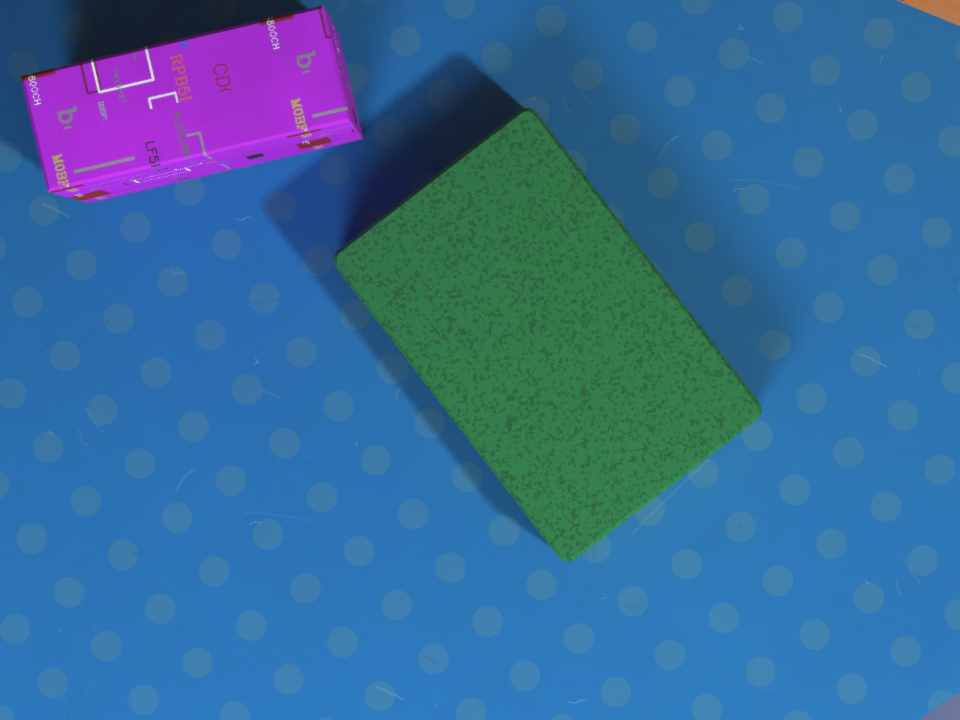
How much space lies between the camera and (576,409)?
89.8 centimetres

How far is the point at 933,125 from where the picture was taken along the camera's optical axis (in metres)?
0.923

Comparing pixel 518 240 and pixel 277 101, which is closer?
pixel 277 101

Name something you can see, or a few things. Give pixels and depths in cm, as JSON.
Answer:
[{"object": "box", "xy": [192, 106], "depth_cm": 83.2}]

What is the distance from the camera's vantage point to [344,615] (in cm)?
92.5

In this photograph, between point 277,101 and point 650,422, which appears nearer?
point 277,101

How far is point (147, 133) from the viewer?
832 mm

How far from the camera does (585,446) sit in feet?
2.948

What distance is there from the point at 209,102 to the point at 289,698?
18.4 centimetres

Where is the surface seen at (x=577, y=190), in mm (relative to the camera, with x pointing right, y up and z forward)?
(26, 46, 897)

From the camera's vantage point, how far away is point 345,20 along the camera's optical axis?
3.026ft

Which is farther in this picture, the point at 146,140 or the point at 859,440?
the point at 859,440

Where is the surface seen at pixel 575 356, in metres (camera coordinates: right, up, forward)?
(0.026, 0.001, 0.898)

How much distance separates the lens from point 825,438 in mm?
924

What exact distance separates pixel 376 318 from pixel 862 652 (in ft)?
0.540

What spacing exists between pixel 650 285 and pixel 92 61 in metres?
0.166

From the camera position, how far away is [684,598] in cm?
92.5

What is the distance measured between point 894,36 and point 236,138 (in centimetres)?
20.0
